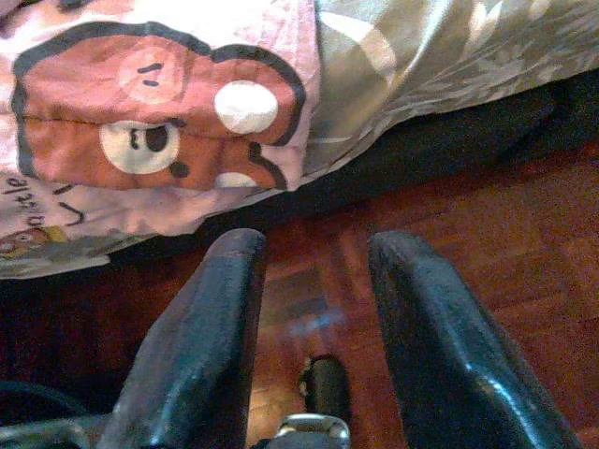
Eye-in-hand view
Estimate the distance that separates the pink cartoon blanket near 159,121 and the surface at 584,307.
around 76.8 cm

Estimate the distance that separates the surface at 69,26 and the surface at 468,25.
around 29.7 cm

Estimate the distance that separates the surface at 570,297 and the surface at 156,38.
around 77.0 cm

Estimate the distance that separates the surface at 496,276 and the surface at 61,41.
around 71.8 cm

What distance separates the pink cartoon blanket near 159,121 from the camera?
around 26.1 cm

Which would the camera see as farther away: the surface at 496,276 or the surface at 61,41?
the surface at 496,276

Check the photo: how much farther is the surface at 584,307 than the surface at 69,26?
around 41.3 cm

